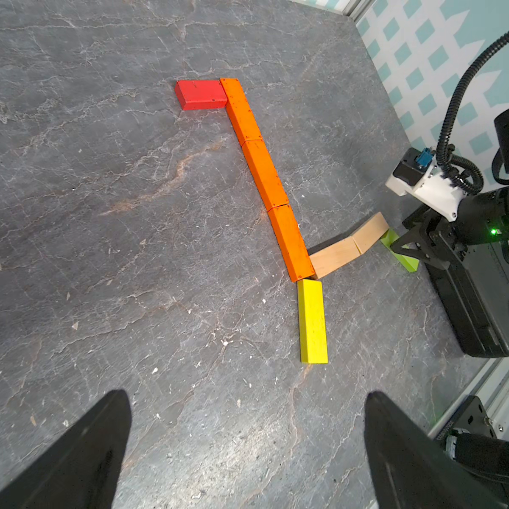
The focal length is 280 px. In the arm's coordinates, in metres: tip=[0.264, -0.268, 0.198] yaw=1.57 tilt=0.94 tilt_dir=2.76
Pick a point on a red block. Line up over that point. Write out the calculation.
Red block: at (199, 94)
Spot straight below the gripper: (147, 384)
Gap right in the picture ≈ 0.024 m
Gap up in the picture ≈ 0.307 m
Picture right, in the arm's axes = (cos(yaw), sin(yaw)) = (cos(1.57), sin(1.57)) = (0.001, 1.000)
Picture up, in the arm's axes = (-sin(yaw), cos(yaw)) = (-1.000, 0.001)
Move = gap right · picture right + gap up · picture up = 0.024 · (0.001, 1.000) + 0.307 · (-1.000, 0.001) = (-0.307, 0.024) m
Target = tip + move = (0.264, -0.268) + (-0.307, 0.024) = (-0.043, -0.244) m
Length of the move = √((-0.307)² + 0.024²) = 0.308 m
Already lined up (within 0.02 m)? 0.308 ≥ 0.02, so no
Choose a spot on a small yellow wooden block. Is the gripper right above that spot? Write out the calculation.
Small yellow wooden block: at (310, 289)
Spot straight below the gripper: (147, 384)
Gap right in the picture ≈ 0.176 m
Gap up in the picture ≈ 0.095 m
Picture right, in the arm's axes = (cos(yaw), sin(yaw)) = (cos(1.57), sin(1.57)) = (0.001, 1.000)
Picture up, in the arm's axes = (-sin(yaw), cos(yaw)) = (-1.000, 0.001)
Move = gap right · picture right + gap up · picture up = 0.176 · (0.001, 1.000) + 0.095 · (-1.000, 0.001) = (-0.095, 0.176) m
Target = tip + move = (0.264, -0.268) + (-0.095, 0.176) = (0.169, -0.092) m
Length of the move = √((-0.095)² + 0.176²) = 0.200 m
Lined up (within 0.02 m)? 0.200 ≥ 0.02, so no
